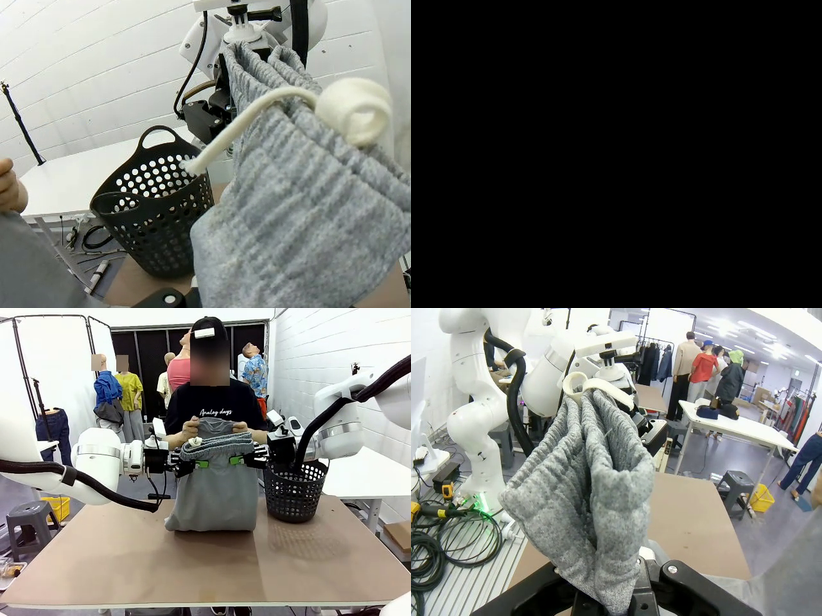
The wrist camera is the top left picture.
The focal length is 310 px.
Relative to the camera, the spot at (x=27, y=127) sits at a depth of 220 cm.
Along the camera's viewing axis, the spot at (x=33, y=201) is 121 cm out.
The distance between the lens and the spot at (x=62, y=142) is 217 cm.
